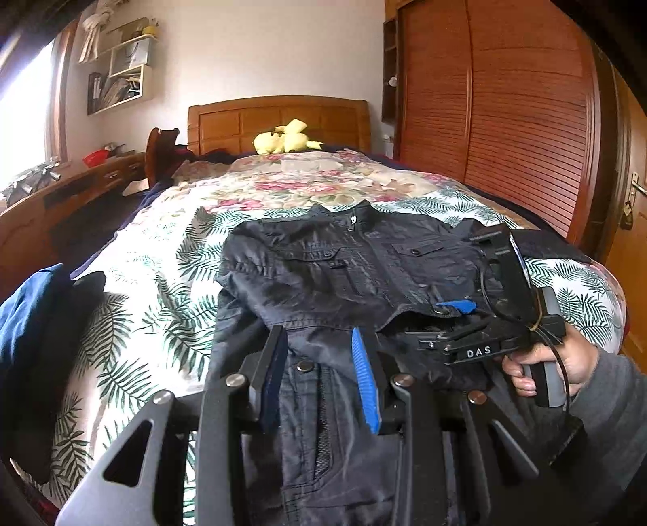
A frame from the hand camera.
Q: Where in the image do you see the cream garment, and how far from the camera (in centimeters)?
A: Can't see any cream garment.
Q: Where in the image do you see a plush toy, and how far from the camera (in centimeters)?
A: (285, 138), 158 cm
